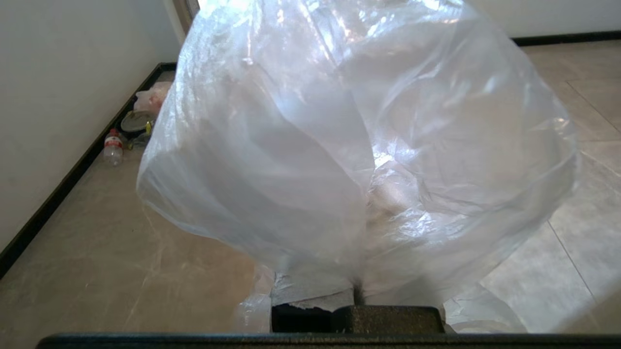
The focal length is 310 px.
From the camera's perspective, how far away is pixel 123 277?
0.850 metres

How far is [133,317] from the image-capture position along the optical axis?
768 mm

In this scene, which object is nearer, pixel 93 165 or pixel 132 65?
pixel 93 165

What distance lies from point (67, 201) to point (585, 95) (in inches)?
78.40

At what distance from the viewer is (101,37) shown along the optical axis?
1.303 meters

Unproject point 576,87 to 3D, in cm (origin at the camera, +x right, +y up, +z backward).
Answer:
(108.1, 36.1, -127.1)

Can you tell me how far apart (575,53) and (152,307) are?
199.5 cm

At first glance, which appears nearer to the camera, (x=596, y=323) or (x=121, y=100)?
(x=596, y=323)

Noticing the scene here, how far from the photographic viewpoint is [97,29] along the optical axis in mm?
1286

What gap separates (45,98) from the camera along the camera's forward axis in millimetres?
1050

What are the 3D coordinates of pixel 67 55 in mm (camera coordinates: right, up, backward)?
(-901, 446, -1141)

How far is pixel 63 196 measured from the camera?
1098 millimetres

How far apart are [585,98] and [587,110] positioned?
0.091 metres

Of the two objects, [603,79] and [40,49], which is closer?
[40,49]

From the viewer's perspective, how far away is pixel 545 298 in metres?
0.709

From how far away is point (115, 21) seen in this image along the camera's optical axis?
1389 millimetres
